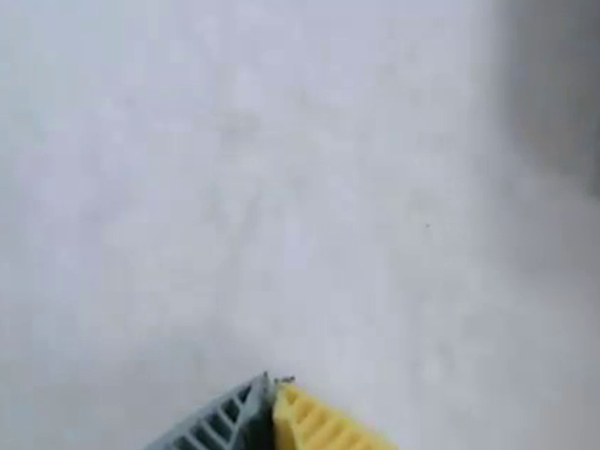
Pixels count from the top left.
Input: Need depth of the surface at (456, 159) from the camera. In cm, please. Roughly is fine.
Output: Somewhere near 17 centimeters.
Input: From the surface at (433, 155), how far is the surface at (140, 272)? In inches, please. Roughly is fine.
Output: 3 inches or so.
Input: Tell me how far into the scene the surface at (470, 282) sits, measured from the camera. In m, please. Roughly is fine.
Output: Maybe 0.16 meters.
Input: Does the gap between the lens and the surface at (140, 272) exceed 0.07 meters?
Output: yes
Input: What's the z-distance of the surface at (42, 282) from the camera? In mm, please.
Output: Maybe 157 millimeters.
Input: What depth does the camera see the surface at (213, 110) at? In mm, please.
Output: The depth is 175 millimeters.
